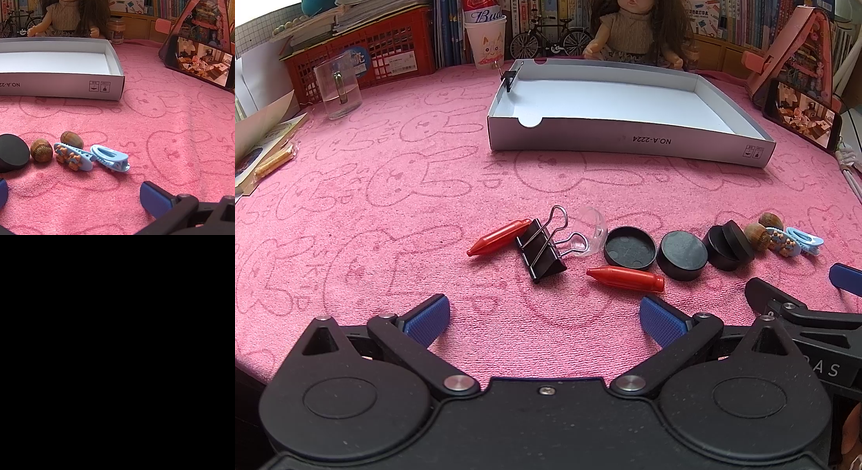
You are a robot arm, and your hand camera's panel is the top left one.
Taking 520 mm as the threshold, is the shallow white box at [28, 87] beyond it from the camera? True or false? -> False
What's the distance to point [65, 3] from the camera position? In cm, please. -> 46.2 cm
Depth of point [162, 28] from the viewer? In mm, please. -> 481 mm
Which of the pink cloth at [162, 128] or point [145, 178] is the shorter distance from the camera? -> Point [145, 178]
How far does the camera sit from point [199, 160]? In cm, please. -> 20.4 cm
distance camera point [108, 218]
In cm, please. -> 13.6 cm
